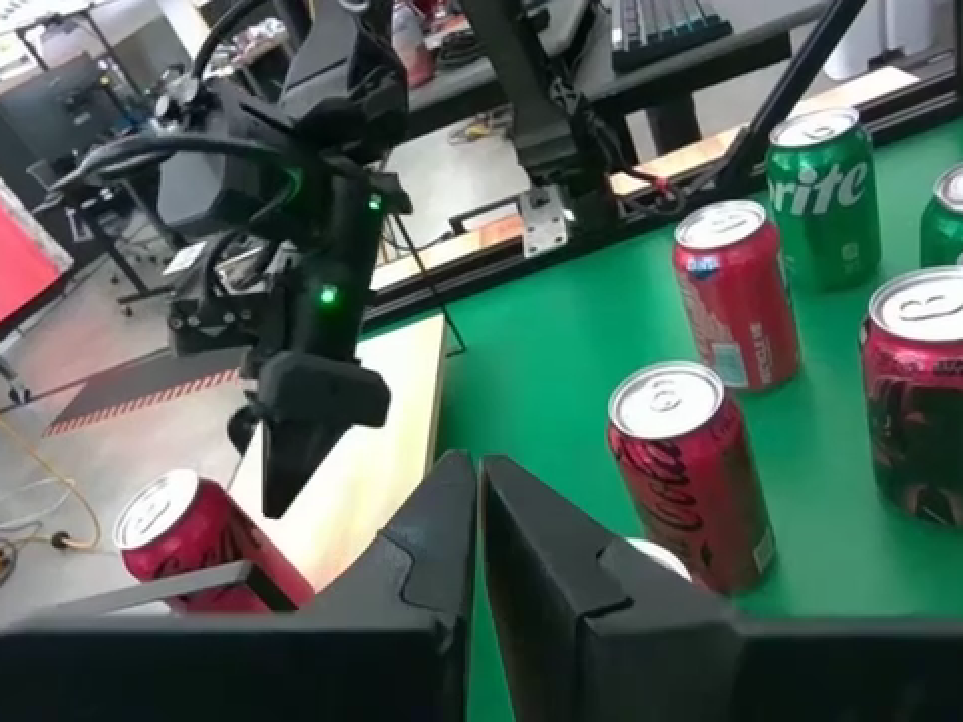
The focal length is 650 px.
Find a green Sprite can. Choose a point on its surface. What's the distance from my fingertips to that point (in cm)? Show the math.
Where the fingertips would meet: pixel (477, 480), depth ≈ 11.0 cm
Green Sprite can: pixel (819, 157), depth ≈ 44.1 cm
Ahead = object depth - fingertip depth = 44.1 - 11.0 = 33.1 cm
Right of the fingertips ≈ 26.6 cm
Down from the fingertips ≈ -16.3 cm
Total distance = √(ahead² + right² + down²) = √(33.1² + 26.6² + (-16.3)²) = 45.5 cm
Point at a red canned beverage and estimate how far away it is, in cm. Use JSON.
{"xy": [729, 273], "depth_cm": 39.9}
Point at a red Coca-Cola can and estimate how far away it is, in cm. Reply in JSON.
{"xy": [181, 532], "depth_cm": 28.1}
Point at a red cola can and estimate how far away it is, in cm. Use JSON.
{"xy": [953, 329], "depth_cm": 27.2}
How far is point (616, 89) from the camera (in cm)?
89.8
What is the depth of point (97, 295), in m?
5.136
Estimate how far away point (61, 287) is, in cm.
538.4
